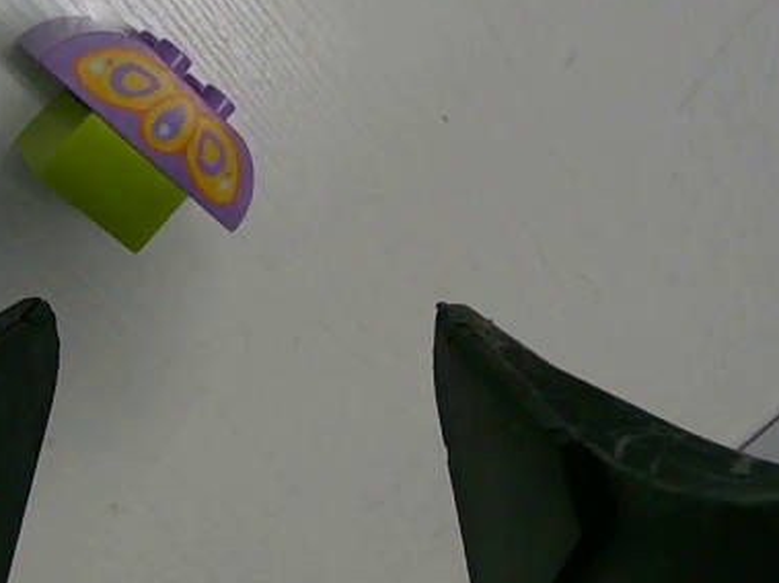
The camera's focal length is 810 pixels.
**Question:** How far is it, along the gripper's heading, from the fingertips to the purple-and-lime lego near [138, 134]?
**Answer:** 5.0 cm

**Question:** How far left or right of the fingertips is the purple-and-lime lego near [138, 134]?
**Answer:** 2.5 cm left

